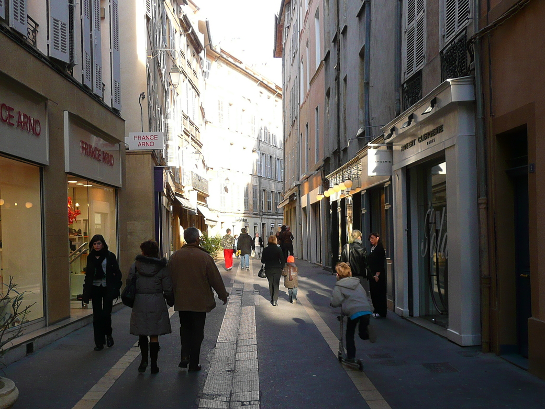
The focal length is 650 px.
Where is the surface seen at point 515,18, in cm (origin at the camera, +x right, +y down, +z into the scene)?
(275, -210, 756)

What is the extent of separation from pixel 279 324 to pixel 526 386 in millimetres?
5218

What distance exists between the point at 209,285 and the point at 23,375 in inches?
92.6

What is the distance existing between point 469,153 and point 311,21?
19093 millimetres

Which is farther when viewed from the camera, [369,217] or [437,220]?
[369,217]

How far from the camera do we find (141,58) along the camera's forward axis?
19415 mm

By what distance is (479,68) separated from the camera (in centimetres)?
849

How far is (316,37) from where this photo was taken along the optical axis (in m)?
25.9

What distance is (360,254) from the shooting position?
13.4m

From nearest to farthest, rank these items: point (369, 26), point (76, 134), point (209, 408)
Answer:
point (209, 408) → point (76, 134) → point (369, 26)

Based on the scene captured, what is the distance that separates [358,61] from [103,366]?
39.0 feet

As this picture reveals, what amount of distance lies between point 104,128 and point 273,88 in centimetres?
4922

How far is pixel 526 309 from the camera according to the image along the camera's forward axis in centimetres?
794

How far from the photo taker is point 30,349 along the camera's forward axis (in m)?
8.59

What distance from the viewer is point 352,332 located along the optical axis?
763 cm

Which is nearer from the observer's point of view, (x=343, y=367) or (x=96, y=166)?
(x=343, y=367)

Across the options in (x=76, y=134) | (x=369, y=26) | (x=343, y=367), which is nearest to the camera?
(x=343, y=367)

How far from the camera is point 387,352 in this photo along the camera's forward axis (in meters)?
8.60

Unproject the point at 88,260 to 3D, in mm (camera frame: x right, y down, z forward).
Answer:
(-2645, 796, 9210)

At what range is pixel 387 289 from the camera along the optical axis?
551 inches

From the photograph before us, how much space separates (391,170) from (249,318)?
393 cm

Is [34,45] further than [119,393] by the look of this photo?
Yes

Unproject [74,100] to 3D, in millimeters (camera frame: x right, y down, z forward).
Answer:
(-3635, -1897, 11858)
